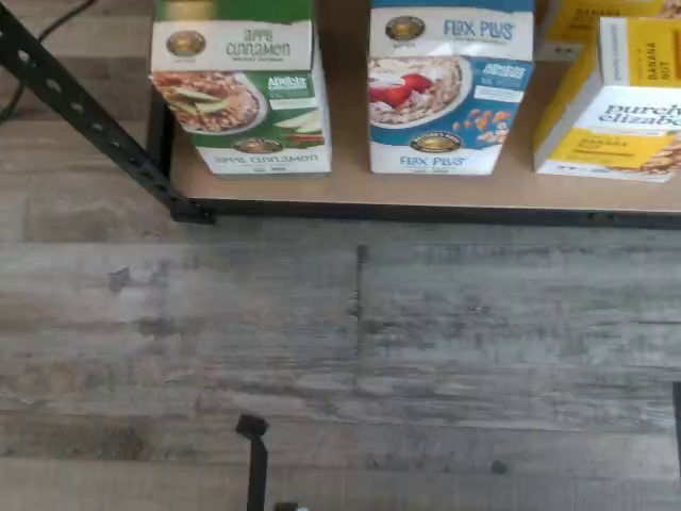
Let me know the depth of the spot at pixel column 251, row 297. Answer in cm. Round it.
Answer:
74
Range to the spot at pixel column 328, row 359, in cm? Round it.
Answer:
72
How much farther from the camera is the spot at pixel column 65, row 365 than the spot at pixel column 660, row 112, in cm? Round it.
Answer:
23
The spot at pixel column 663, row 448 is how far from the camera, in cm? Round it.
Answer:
68
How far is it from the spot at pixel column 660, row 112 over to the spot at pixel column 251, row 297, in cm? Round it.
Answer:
45
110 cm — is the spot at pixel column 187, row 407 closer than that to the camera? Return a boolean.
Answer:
True
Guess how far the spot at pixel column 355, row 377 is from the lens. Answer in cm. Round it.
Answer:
71
